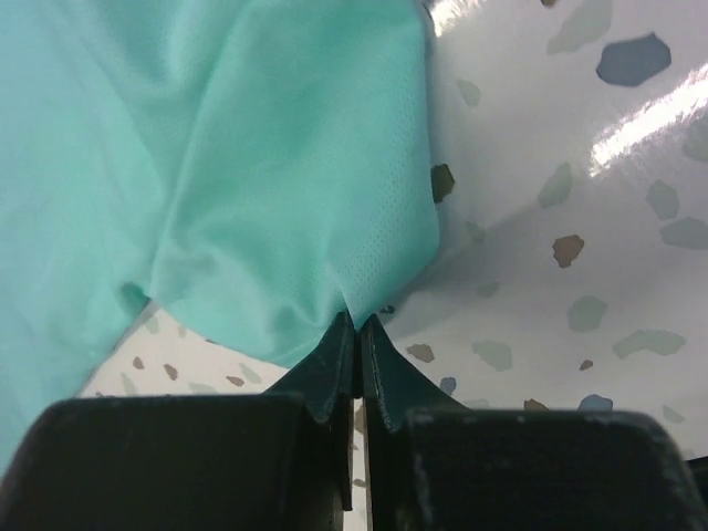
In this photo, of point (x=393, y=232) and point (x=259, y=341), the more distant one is point (x=259, y=341).
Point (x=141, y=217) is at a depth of 0.180 metres.
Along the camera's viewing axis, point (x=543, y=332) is 0.149 metres out.
